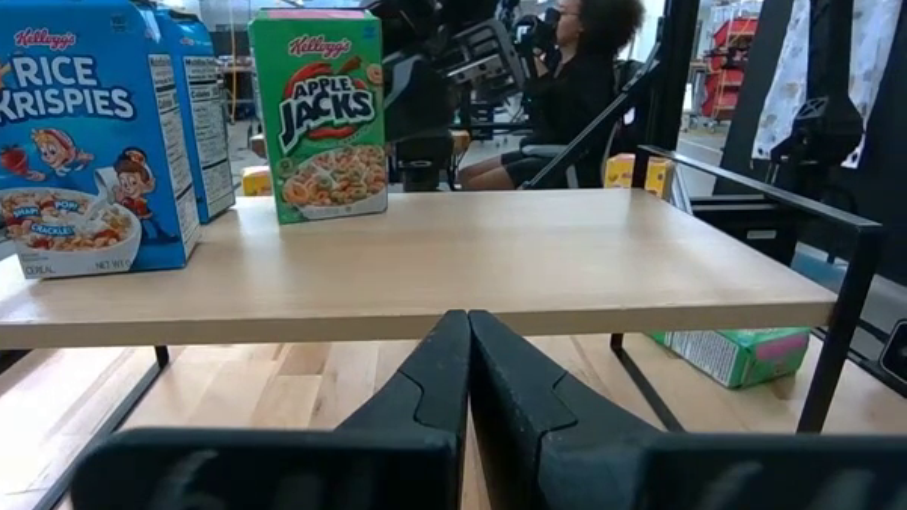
**In the approach direction, what's the distance between the fingertips and the blue cereal box located at column 56, row 50? Round it.**
12 cm

**distance from fingertips to the green box located at column 314, row 46? Round it.**
22 cm

**Give the lateral move that would center the gripper on the blue cereal box located at column 56, row 50. Round it.**
left by 16 cm

